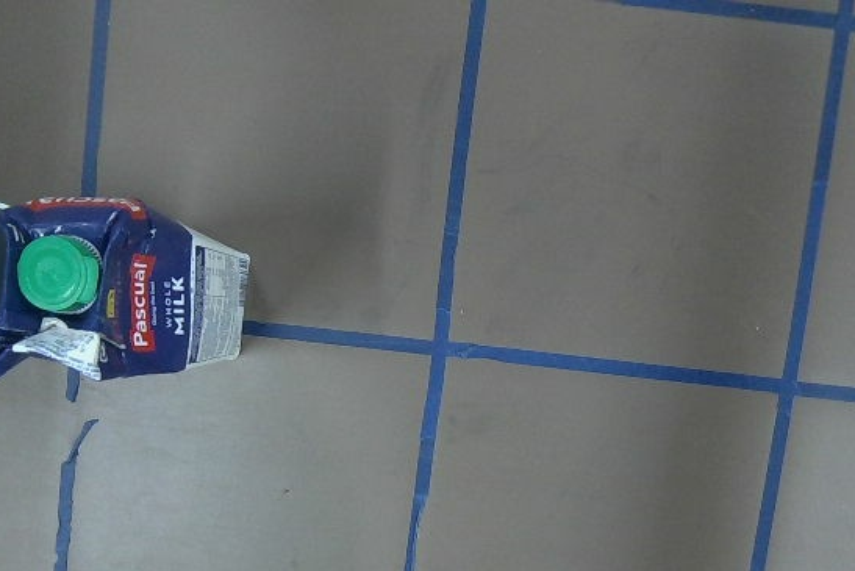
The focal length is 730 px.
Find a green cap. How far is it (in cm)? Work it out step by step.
Pixel: (57, 265)
Opposite edges: (58, 235), (58, 312)
Size in pixels = 312 - 235 = 77 px
Physical size ~ 3.1 cm
Depth = focal length * physical size / size in pixels = 730 * 3.1 / 77 = 29.4 cm
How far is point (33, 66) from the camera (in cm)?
47.3
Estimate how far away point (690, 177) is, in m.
0.477
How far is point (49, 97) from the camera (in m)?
0.475
